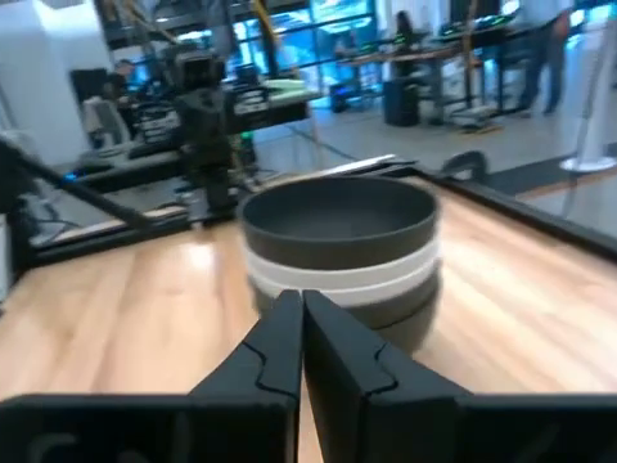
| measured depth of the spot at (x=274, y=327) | 80 mm |
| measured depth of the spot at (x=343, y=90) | 5746 mm |
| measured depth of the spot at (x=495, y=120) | 4840 mm |
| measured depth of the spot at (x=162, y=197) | 1044 mm |
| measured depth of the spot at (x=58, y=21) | 4401 mm |
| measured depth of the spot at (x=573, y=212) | 2389 mm |
